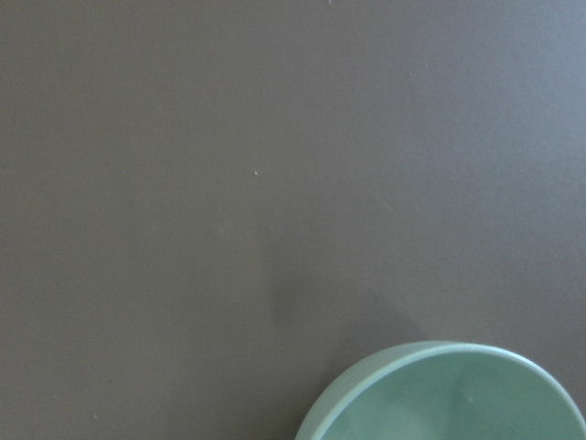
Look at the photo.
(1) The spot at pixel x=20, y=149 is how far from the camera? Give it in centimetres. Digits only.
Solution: 18
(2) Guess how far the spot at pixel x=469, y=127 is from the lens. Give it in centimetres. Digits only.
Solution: 22
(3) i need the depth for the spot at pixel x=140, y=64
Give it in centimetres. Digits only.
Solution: 19
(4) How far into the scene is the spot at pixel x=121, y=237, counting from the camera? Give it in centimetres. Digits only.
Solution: 19
